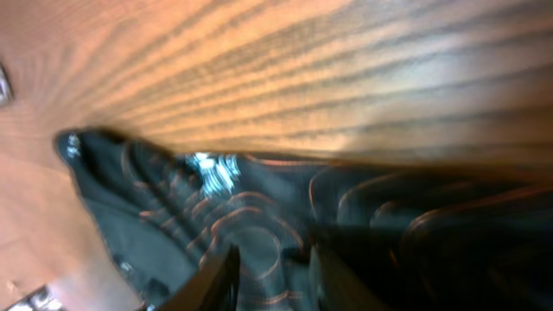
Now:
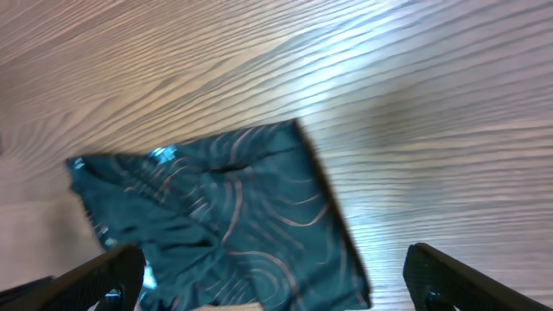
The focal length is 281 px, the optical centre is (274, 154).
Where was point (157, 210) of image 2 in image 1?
[191, 271]
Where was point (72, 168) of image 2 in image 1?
[65, 151]
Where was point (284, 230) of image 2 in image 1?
out of view
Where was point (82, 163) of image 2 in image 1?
[76, 149]
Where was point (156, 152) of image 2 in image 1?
[201, 162]
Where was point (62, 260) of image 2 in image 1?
[86, 246]
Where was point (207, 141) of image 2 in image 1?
[328, 176]
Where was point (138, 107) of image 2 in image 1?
[171, 51]
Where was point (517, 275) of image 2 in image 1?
out of view
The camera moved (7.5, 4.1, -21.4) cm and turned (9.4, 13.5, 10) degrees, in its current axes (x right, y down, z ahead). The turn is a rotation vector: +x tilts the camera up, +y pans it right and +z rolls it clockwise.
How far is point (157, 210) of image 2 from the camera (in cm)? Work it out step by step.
Same point in image 1: (191, 271)
Lens distortion: small
Without the rotation = (191, 271) rotated by (-9.4, -13.5, -10) degrees = (131, 368)
Parallax in y = 368 - 210 = 158 px
Pixels from centre = 368 - 154 = 214 px
Depth = (focal length × move down - pixels from centre × move ahead) / parallax = (281 × 4.1 - 214 × (-21.4)) / 158 = (1152.1 - (-4579.6)) / 158 = 5731.7 / 158 = 36.3 cm
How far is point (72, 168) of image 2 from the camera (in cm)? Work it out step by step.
Same point in image 1: (65, 151)
Lens distortion: small
Without the rotation = (65, 151) rotated by (-9.4, -13.5, -10) degrees = (-62, 257)
Parallax in x = -62 - 72 = -134 px
Pixels from centre = -62 - 274 = -336 px
Depth = (focal length × move right - pixels from centre × move ahead) / parallax = (281 × 7.5 - (-336) × (-21.4)) / (-134) = (2107.5 - 7190.4) / (-134) = -5082.9 / (-134) = 37.9 cm
